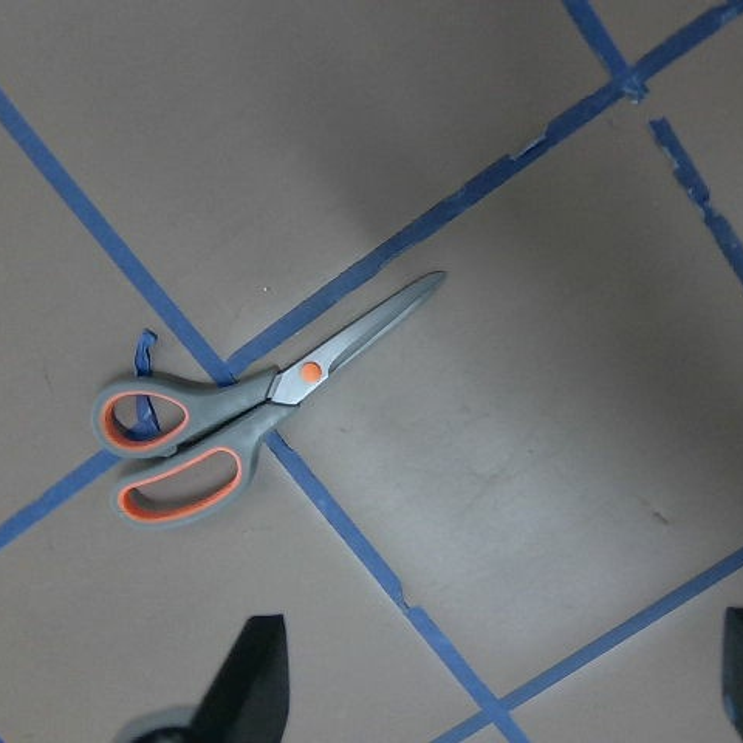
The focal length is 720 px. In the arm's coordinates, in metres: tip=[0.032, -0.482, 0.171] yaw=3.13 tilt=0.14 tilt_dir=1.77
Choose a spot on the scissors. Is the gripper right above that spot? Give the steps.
Scissors: pixel (220, 424)
Going straight down, the gripper lands at: (459, 407)
Offset right in the picture ≈ -0.109 m
Offset up in the picture ≈ -0.005 m
Picture right, in the arm's axes = (cos(yaw), sin(yaw)) = (cos(3.13), sin(3.13)) = (-1.000, 0.012)
Picture up, in the arm's axes = (-sin(yaw), cos(yaw)) = (-0.012, -1.000)
Move = offset right · picture right + offset up · picture up = -0.109 · (-1.000, 0.012) + (-0.005) · (-0.012, -1.000) = (0.109, 0.004) m
Goal = tip + move = (0.032, -0.482) + (0.109, 0.004) = (0.141, -0.478) m
Distance to move = √(0.109² + 0.004²) = 0.109 m
Lined up (within 0.02 m)? 0.109 ≥ 0.02, so no
